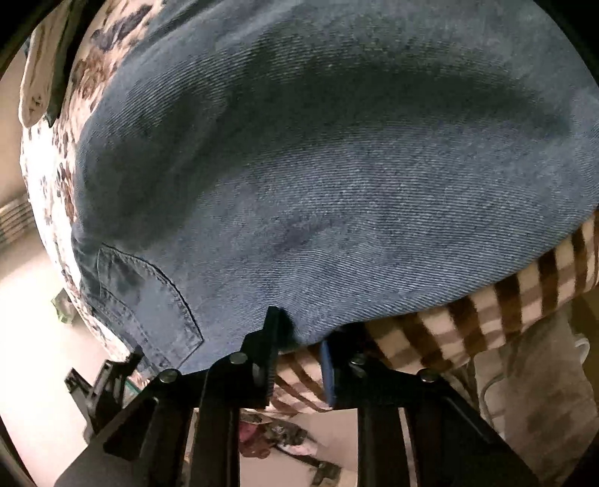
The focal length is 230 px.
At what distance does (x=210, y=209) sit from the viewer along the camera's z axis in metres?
0.11

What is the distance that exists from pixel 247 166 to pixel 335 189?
39 mm

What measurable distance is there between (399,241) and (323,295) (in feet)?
0.13

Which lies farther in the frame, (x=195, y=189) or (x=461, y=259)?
(x=195, y=189)

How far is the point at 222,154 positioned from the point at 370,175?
6.5 cm

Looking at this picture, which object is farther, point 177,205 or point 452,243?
point 177,205

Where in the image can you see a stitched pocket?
(149, 295)

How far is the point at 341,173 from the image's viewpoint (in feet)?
0.26

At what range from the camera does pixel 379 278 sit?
8.7 centimetres

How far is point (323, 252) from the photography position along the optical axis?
95 millimetres

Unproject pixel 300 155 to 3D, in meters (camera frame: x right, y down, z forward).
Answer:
(0.001, -0.040, 0.083)

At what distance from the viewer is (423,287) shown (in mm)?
81

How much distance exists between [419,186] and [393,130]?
0.02 meters

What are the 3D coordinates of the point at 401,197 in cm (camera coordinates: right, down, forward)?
(3.7, -2.2, 7.5)

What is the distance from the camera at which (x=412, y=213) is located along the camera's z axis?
0.247 feet

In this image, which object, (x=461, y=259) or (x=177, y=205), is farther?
(x=177, y=205)

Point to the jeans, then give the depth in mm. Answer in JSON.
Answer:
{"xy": [337, 168], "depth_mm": 80}

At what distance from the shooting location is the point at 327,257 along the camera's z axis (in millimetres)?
95

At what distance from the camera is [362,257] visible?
3.45 inches
